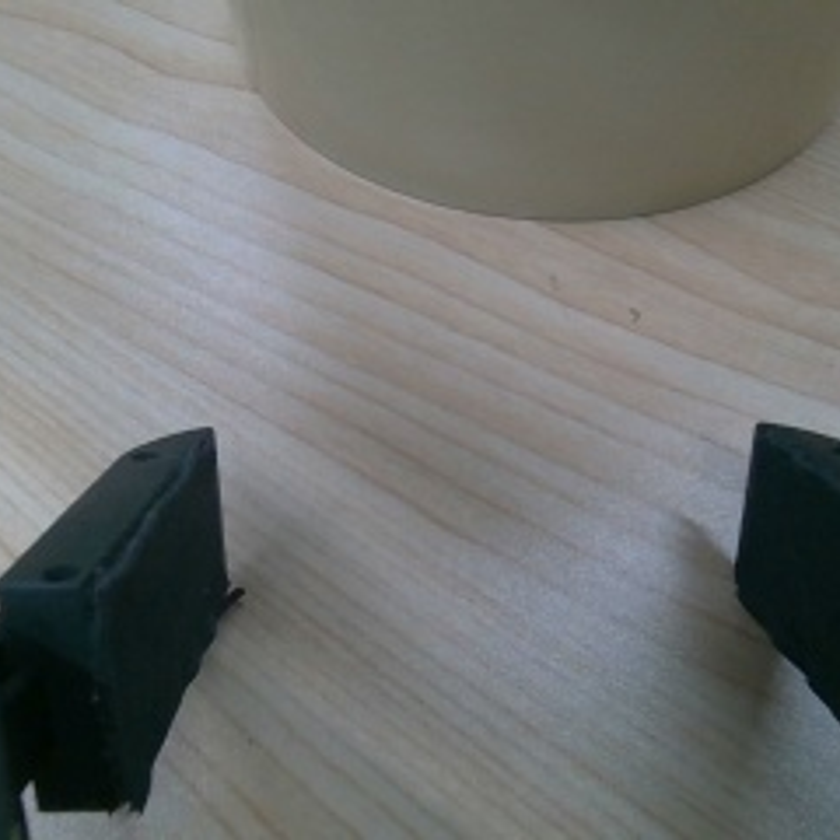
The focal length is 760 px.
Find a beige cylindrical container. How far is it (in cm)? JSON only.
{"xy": [547, 110], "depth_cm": 11.8}
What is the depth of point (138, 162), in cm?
14.6
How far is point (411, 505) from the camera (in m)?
0.111
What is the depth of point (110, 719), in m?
0.060
